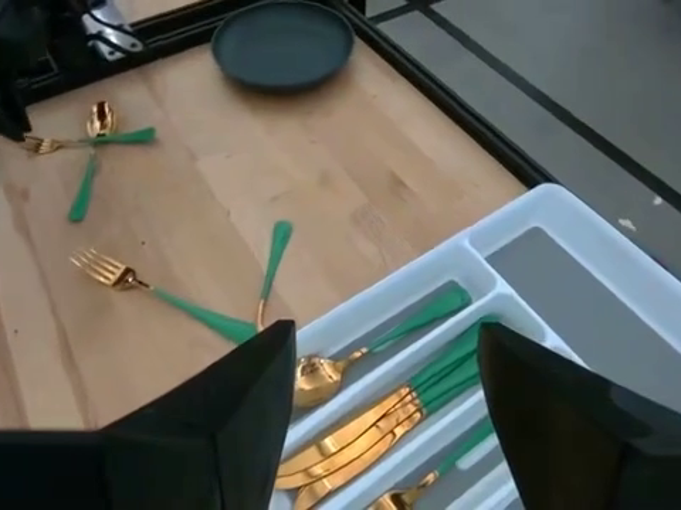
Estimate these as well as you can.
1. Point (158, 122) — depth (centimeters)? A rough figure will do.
I'd estimate 58 centimeters.
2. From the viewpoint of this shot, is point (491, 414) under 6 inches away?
yes
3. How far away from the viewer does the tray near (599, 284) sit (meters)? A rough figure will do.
Approximately 0.44 meters.
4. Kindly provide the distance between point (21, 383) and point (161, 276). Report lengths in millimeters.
Roughly 147 millimeters.
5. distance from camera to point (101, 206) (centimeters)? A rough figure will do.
Somewhere near 51 centimeters.
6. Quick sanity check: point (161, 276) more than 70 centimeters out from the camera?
no
